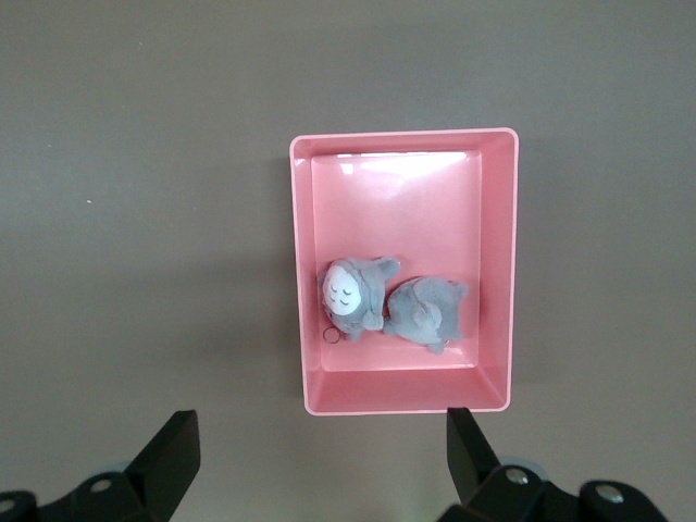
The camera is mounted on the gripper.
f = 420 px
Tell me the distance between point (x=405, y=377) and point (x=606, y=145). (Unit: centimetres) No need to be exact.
40
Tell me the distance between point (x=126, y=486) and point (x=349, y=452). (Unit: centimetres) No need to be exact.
56
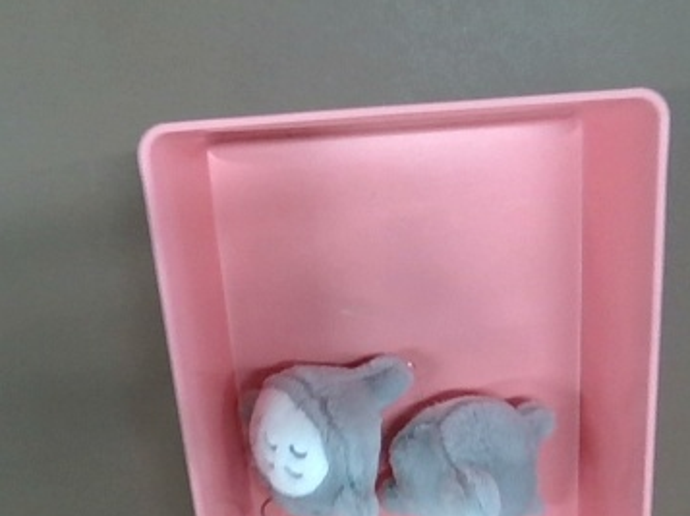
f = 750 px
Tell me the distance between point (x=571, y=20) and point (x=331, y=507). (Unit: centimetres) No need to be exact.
30
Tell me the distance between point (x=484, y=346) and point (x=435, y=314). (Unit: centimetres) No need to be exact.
4
